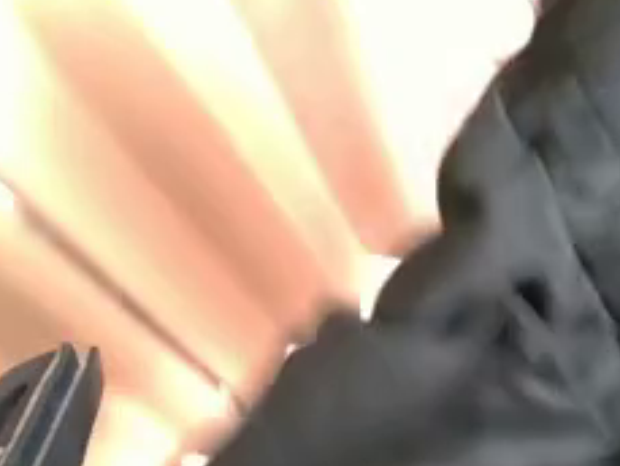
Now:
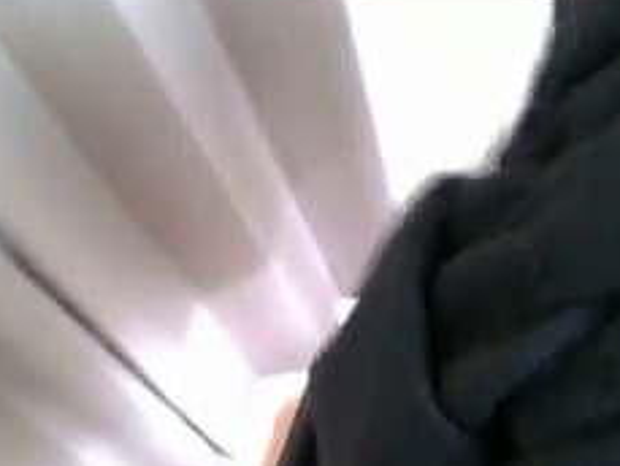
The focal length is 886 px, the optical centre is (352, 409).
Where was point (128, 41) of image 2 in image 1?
[117, 10]
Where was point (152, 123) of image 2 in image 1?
[150, 90]
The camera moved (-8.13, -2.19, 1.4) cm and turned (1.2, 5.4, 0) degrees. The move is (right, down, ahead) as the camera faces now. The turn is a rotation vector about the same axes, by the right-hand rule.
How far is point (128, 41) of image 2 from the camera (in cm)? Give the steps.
Same point in image 1: (117, 10)
Lens distortion: small
Without the rotation = (117, 10) rotated by (-1.2, -5.4, 0) degrees = (28, 21)
Shift in x = 28 - 128 = -100 px
Pixels from centre = 28 - 352 = -324 px
Depth = (focal length * move right - pixels from centre * move ahead) / shift = (886 * (-8.13) - (-324) * 1.4) / (-100) = (-7203.18 - (-453.6)) / (-100) = -6749.58 / (-100) = 67.5 cm
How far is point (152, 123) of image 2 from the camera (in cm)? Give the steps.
Same point in image 1: (150, 90)
Lens distortion: small
Without the rotation = (150, 90) rotated by (-1.2, -5.4, 0) degrees = (62, 103)
Shift in x = 62 - 152 = -90 px
Pixels from centre = 62 - 352 = -290 px
Depth = (focal length * move right - pixels from centre * move ahead) / shift = (886 * (-8.13) - (-290) * 1.4) / (-90) = (-7203.18 - (-406)) / (-90) = -6797.18 / (-90) = 75.5 cm
